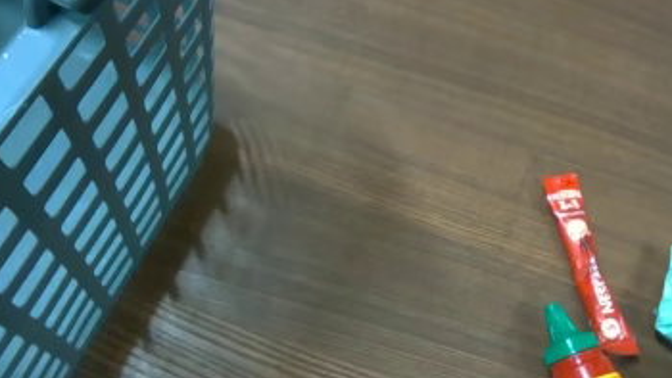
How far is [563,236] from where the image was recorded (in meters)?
0.477

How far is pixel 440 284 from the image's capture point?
462 mm

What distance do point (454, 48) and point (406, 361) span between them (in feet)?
0.933

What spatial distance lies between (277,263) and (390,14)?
256 mm

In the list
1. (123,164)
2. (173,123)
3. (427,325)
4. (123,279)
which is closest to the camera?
(123,164)

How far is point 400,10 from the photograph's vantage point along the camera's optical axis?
0.579 m

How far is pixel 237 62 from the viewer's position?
1.781ft

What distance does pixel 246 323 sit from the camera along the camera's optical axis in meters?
0.444

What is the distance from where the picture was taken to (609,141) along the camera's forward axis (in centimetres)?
52.8

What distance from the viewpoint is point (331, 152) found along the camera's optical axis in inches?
20.04

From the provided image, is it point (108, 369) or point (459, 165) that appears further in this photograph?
point (459, 165)

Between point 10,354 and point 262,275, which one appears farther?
point 262,275

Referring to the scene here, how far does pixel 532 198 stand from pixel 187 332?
0.285m

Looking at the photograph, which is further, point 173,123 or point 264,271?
point 264,271

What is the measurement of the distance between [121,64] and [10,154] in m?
0.068

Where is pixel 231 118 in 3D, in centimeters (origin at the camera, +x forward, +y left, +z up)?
(51.8, 8.1, 5.5)

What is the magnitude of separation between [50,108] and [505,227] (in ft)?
1.145

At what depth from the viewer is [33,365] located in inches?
12.95

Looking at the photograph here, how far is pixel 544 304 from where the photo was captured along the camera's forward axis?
1.503ft

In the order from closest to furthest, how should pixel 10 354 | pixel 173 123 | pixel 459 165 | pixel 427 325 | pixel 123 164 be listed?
1. pixel 10 354
2. pixel 123 164
3. pixel 173 123
4. pixel 427 325
5. pixel 459 165

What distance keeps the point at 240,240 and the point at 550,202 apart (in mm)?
243

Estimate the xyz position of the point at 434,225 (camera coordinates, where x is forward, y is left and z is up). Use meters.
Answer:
(0.484, -0.078, -0.029)

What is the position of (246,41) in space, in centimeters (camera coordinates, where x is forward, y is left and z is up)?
(55.3, 7.3, 12.3)
